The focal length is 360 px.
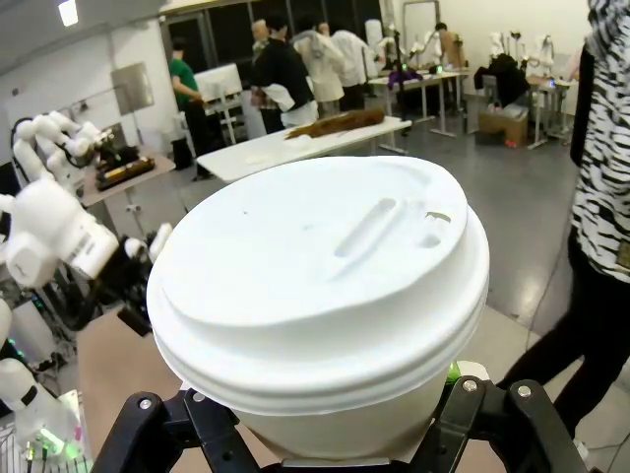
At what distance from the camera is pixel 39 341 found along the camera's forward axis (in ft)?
5.84

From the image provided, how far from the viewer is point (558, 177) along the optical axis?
9.976 ft

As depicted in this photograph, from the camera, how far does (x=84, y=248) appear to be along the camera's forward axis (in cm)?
44.4

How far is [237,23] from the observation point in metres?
5.82

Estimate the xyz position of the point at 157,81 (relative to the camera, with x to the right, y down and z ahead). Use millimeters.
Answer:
(-2757, -2860, 5431)

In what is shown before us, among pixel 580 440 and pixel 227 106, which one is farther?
pixel 227 106

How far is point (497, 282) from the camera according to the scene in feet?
6.59

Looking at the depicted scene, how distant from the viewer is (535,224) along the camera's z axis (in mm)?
2454

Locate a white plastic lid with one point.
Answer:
(325, 276)

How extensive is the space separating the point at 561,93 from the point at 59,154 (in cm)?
559.8

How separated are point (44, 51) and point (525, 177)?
22.892 feet

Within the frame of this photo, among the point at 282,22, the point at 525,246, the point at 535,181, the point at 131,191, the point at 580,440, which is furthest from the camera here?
the point at 535,181

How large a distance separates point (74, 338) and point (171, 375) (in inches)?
73.11

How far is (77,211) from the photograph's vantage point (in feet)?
1.49

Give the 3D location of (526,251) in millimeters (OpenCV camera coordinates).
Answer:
(1468, 51, 2197)

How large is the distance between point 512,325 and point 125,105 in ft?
20.51

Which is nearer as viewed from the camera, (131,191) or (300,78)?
(131,191)

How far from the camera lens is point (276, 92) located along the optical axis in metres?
2.89
